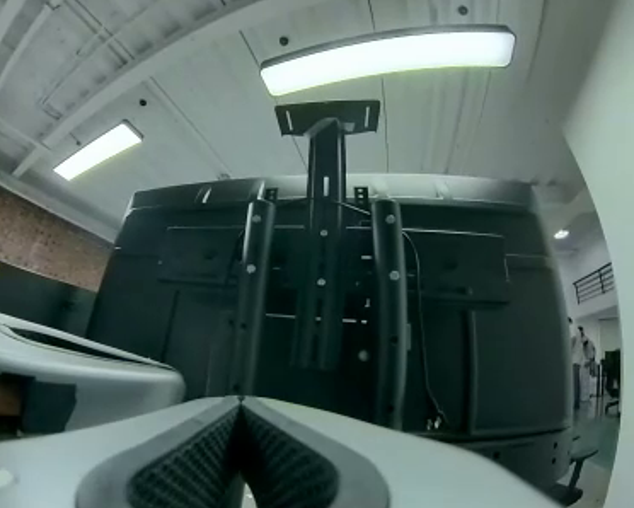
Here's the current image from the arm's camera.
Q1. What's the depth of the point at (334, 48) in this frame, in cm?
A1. It's 98.2 cm away.

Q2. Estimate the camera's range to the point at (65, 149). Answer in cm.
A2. About 166.9 cm from the camera.

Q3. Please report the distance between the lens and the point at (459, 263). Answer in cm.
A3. It's 43.0 cm away.

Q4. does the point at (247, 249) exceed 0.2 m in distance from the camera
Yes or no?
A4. yes

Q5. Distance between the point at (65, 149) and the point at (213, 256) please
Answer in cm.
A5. That's roughly 275.1 cm.

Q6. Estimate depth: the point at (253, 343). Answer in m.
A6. It's roughly 0.348 m from the lens.

